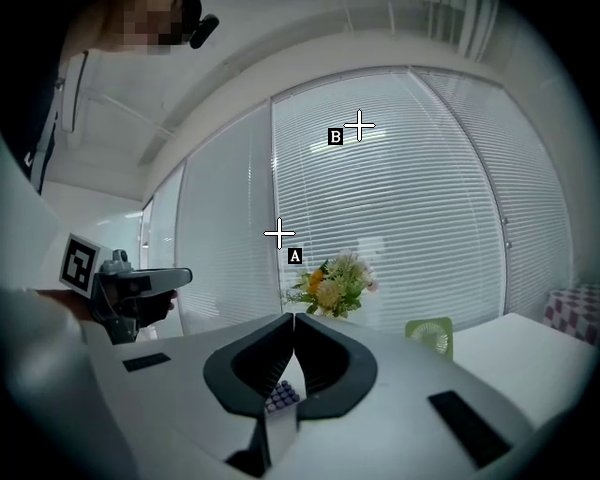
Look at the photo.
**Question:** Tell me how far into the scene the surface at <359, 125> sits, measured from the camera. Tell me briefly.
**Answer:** It's 54.0 cm away.

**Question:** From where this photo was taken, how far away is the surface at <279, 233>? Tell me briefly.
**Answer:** It's roughly 64.4 cm from the lens.

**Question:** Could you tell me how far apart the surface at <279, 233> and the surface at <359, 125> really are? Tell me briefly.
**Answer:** The distance is about 65.8 cm.

